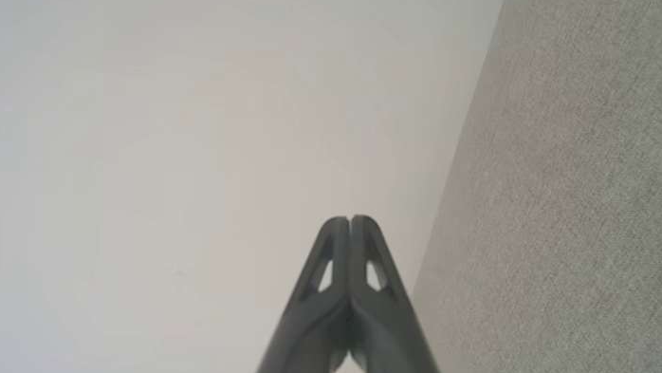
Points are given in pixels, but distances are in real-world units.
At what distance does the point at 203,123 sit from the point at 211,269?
0.842 ft

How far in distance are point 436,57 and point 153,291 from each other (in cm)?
56.9

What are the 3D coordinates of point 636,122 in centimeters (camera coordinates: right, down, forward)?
(12.5, -2.6, 18.5)

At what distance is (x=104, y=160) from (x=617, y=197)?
1.995 ft

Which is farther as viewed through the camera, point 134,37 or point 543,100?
point 134,37

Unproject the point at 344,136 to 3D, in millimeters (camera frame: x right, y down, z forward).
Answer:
(19, -69, 642)

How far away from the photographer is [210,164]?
0.649 meters

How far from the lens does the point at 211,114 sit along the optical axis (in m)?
0.608

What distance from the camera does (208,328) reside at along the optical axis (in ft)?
2.742

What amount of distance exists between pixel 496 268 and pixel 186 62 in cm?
43.4

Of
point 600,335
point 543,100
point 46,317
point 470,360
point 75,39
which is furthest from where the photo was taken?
point 46,317

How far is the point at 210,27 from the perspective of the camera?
21.48 inches

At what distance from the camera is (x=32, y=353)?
2.741ft

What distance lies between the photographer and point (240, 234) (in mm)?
724

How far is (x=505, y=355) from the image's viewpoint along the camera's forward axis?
0.291 meters

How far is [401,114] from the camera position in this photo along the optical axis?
2.062 ft

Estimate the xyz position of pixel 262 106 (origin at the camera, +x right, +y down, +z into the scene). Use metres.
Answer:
(-0.090, -0.104, 0.607)

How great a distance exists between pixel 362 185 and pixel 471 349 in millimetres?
367

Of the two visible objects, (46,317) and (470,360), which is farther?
(46,317)

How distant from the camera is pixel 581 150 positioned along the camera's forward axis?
0.727 ft

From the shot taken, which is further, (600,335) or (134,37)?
(134,37)

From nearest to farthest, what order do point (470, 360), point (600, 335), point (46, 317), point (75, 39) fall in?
point (600, 335), point (470, 360), point (75, 39), point (46, 317)

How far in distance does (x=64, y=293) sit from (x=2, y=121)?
1.003 feet
